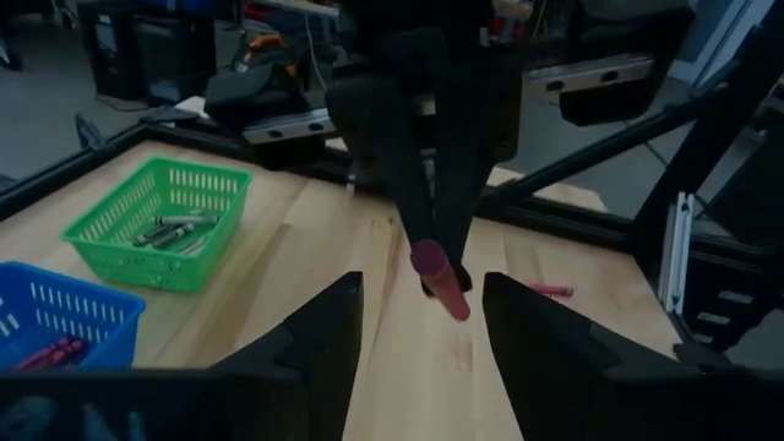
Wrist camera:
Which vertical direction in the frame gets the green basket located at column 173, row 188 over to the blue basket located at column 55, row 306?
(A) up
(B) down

B

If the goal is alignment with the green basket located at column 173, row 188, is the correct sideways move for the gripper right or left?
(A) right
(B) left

B

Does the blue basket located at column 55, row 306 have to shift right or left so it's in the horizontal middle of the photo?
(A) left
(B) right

B

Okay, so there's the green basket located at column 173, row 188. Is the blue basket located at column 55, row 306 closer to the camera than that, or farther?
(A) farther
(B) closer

B

